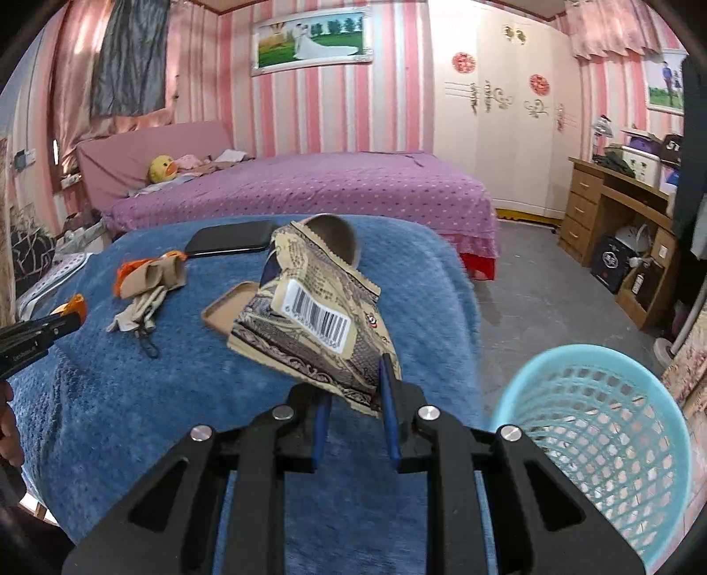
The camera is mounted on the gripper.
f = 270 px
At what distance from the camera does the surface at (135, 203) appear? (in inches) 44.4 inches, roughly.
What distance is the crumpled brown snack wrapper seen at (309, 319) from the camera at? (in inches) About 3.1 inches from the camera.
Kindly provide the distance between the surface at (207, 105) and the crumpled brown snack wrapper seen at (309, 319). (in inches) I get 133.7 inches.
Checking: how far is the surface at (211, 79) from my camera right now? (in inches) I'd estimate 82.7 inches.
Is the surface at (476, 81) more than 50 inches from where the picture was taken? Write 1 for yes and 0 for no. 1
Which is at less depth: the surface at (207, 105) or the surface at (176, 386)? The surface at (176, 386), I think.
